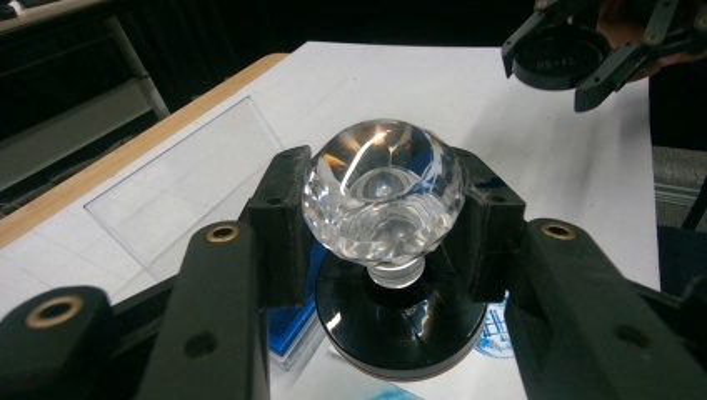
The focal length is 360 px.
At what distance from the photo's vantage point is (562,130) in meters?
0.340

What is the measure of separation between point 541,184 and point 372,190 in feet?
0.837

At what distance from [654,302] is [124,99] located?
1909 mm

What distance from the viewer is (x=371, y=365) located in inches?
3.88

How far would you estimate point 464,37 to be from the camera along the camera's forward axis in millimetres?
1039

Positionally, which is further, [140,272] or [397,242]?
[140,272]

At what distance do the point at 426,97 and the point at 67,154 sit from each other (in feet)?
5.312

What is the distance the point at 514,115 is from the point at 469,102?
0.177 ft

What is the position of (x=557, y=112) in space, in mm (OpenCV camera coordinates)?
(209, -89, 366)

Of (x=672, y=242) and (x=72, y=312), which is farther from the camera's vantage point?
(x=672, y=242)

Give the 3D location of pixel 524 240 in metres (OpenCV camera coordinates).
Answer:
(0.037, 0.009, 0.078)

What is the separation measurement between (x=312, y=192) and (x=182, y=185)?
19.2cm

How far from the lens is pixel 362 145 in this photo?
90 mm

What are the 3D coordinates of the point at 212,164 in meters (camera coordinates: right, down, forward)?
(-0.102, -0.026, 0.264)

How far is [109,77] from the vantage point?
1525 mm

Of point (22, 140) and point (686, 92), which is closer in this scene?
point (686, 92)

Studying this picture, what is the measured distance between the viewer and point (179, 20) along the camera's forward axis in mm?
1959

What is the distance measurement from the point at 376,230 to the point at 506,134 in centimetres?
31.2

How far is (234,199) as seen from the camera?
0.943 ft

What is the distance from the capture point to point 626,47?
0.205m

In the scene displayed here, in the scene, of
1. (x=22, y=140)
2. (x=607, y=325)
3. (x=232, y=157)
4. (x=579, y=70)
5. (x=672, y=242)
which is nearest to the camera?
(x=607, y=325)

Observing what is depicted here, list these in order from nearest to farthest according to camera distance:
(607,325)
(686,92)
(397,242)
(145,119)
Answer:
(607,325) < (397,242) < (686,92) < (145,119)

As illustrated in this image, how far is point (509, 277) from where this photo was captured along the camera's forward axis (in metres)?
0.086
